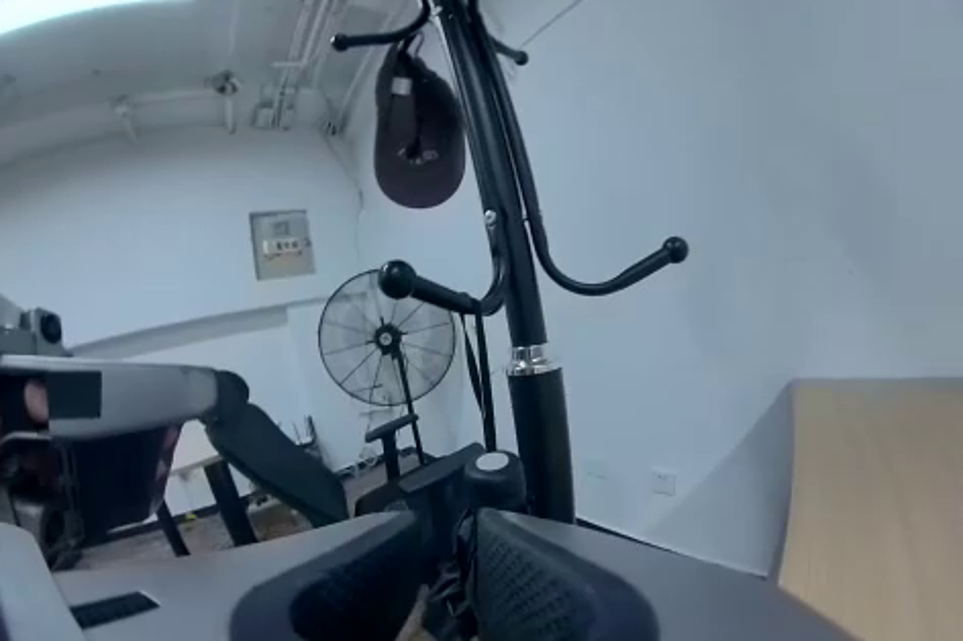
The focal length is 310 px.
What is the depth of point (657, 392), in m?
0.922
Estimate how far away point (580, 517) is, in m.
1.303
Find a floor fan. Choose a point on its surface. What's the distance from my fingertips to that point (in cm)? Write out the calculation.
Where the fingertips would meet: pixel (427, 503), depth ≈ 10.7 cm
Floor fan: pixel (384, 350), depth ≈ 180.2 cm
Ahead = object depth - fingertip depth = 180.2 - 10.7 = 169.5 cm
Right of the fingertips ≈ -35.9 cm
Down from the fingertips ≈ -10.1 cm
Total distance = √(ahead² + right² + down²) = √(169.5² + (-35.9)² + (-10.1)²) = 173.6 cm
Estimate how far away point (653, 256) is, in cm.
21.4
